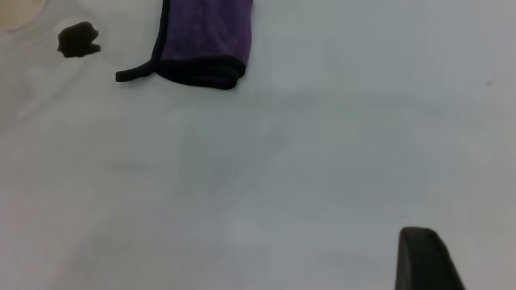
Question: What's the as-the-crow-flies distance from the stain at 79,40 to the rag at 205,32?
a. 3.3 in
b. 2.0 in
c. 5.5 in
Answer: c. 5.5 in

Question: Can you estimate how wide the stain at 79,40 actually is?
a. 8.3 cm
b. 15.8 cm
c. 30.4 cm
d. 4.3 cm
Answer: d. 4.3 cm

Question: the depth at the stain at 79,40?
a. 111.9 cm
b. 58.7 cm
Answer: b. 58.7 cm

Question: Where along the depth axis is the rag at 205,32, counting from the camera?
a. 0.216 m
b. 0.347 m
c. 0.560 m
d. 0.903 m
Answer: c. 0.560 m

